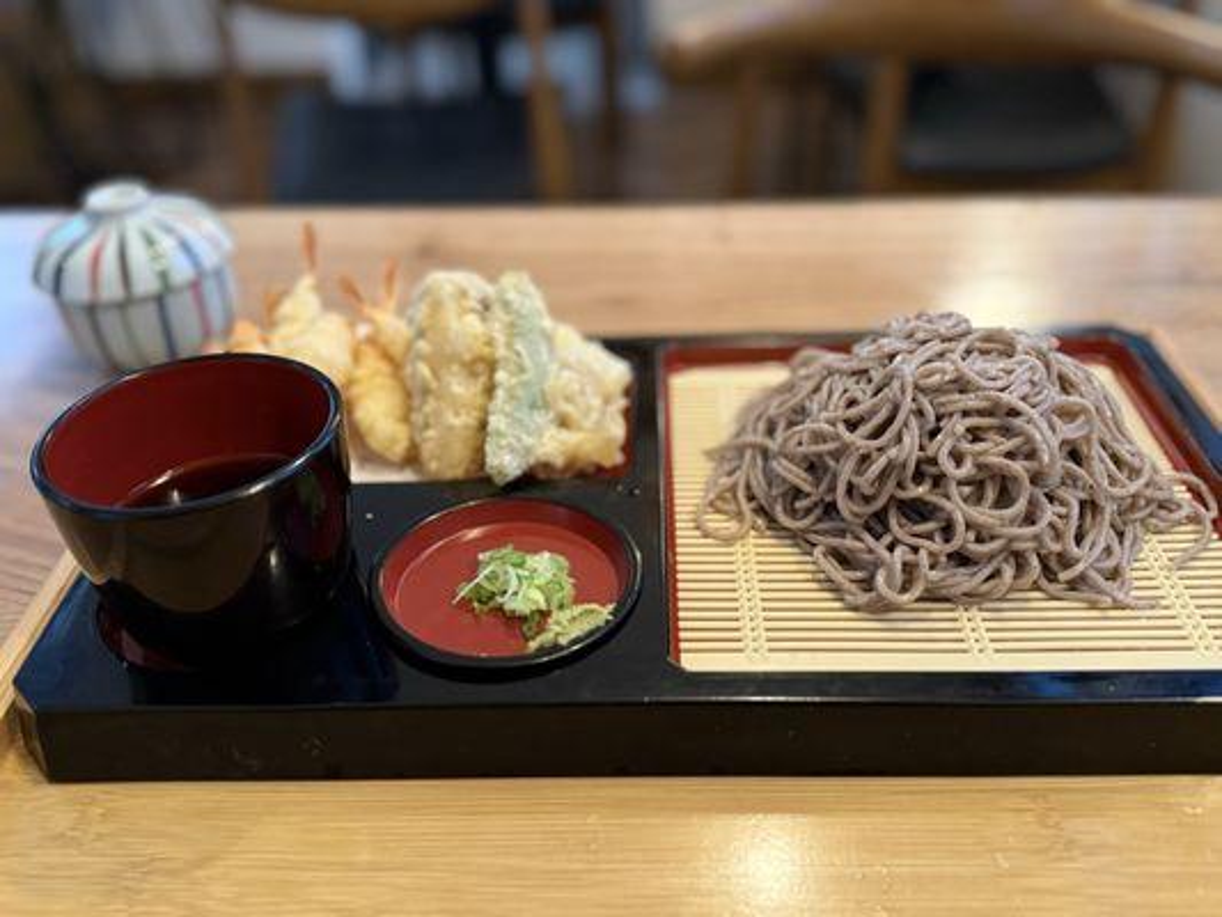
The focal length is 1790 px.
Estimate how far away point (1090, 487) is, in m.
0.569
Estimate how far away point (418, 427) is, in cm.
62.1
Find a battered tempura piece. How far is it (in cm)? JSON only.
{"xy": [519, 377], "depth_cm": 60.7}
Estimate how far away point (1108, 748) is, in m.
0.517
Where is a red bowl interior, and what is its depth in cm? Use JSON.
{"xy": [182, 422], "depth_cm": 57.6}
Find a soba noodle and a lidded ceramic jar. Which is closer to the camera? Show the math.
Soba noodle: pixel (950, 468), depth ≈ 55.8 cm
Lidded ceramic jar: pixel (138, 276), depth ≈ 68.4 cm
Depths: 55.8 < 68.4
Closer to the camera: soba noodle
